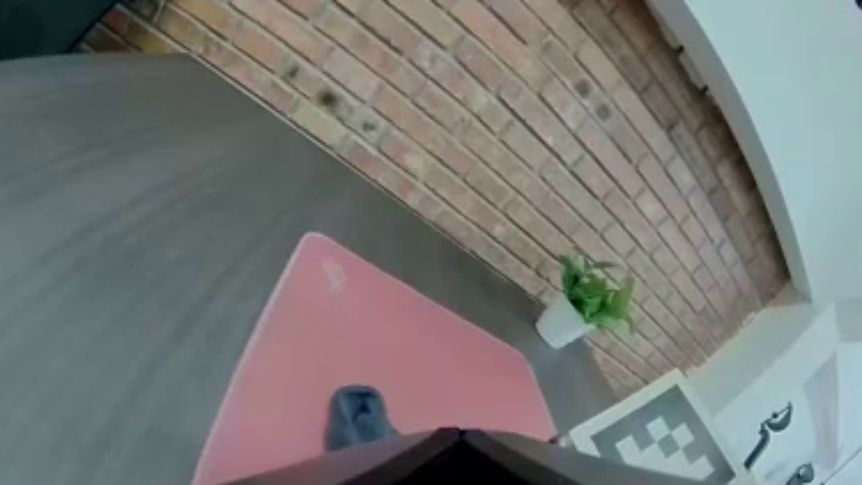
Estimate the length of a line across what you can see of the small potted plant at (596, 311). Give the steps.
Physical span ≈ 15.2 cm
Endpoints: (558, 296), (626, 323)
Span in pixels = √((626 - 558)² + (323 - 296)²) = 73 px
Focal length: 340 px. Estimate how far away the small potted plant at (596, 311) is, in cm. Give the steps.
Distance from the camera = focal length × physical span / span in pixels = 340 × 15.2 / 73 = 70.8 cm
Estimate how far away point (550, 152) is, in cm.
72.6
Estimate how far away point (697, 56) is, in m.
0.577
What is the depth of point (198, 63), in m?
0.523
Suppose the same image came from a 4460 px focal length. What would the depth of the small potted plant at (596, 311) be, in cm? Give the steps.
Distance from the camera = focal length × physical span / span in pixels = 4460 × 15.2 / 73 = 928.7 cm
